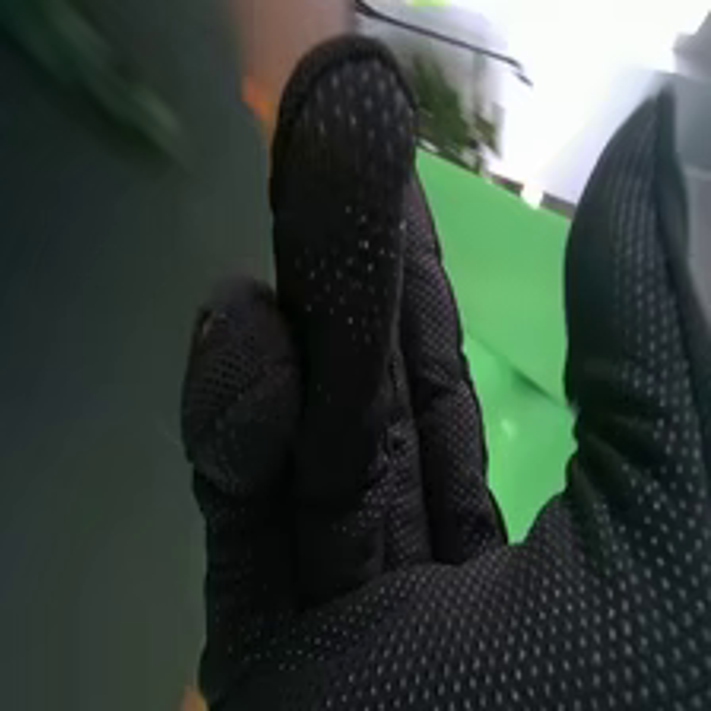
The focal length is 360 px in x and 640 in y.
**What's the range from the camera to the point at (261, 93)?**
30.5 centimeters

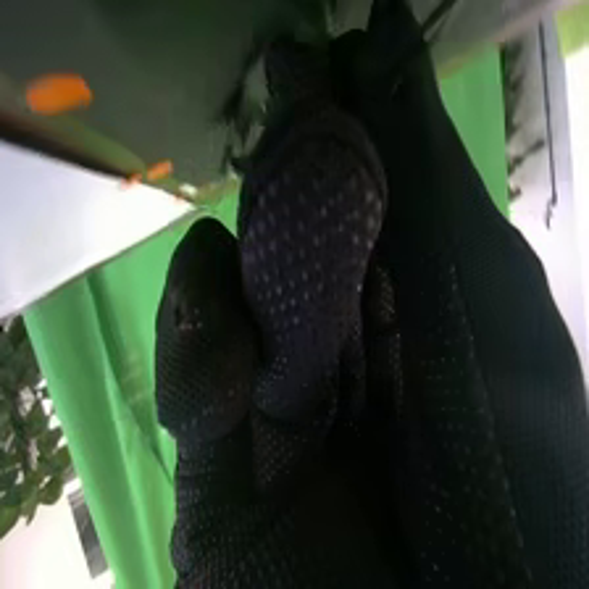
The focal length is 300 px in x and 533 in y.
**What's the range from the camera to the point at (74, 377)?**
110.9 centimeters

